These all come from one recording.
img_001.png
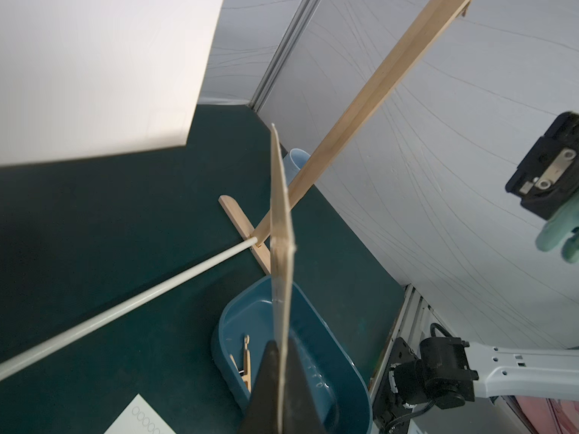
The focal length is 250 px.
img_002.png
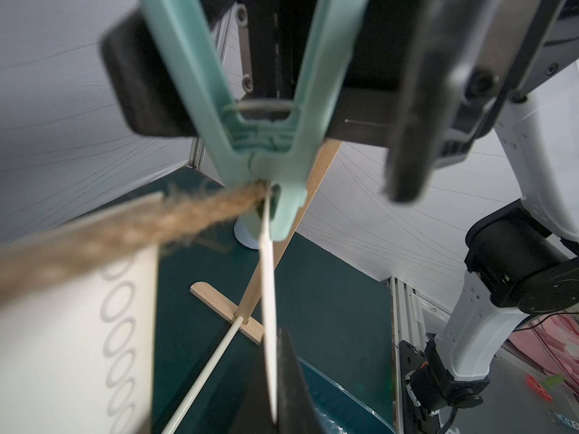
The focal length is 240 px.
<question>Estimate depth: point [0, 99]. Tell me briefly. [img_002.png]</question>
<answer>Approximately 0.289 meters.</answer>
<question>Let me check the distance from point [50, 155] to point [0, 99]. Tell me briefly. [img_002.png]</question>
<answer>Looks like 0.106 meters.</answer>
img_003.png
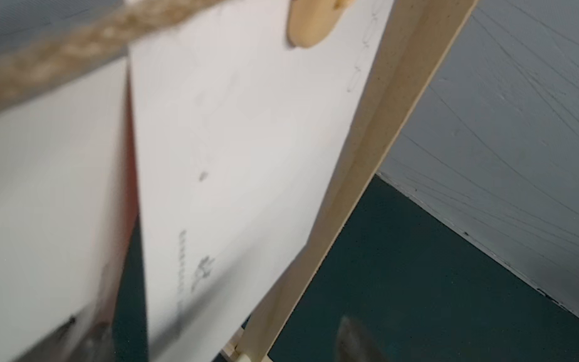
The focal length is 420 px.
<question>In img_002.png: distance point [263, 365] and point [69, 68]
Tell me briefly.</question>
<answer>approx 0.494 meters</answer>
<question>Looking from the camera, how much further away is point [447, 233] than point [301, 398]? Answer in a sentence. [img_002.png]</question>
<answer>Point [447, 233] sits 0.599 meters further back.</answer>
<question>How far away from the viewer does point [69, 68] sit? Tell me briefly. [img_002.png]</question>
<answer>Somewhere near 0.344 meters.</answer>
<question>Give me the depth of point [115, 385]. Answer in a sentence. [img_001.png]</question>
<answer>I'd estimate 0.281 meters.</answer>
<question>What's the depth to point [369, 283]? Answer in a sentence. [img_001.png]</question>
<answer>The depth is 0.650 meters.</answer>
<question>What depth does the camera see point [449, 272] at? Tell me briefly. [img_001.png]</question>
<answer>Somewhere near 0.693 meters.</answer>
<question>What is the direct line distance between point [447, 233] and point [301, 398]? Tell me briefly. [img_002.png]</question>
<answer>0.726 meters or so.</answer>
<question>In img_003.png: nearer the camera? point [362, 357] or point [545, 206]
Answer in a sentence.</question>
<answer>The closer one is point [362, 357].</answer>
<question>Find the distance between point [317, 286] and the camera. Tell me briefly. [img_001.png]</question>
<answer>Somewhere near 0.544 meters.</answer>
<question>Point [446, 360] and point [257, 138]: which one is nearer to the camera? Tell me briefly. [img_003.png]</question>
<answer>Closer: point [257, 138]</answer>
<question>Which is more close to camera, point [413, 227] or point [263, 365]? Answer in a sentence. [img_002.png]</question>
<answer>The nearer one is point [263, 365].</answer>
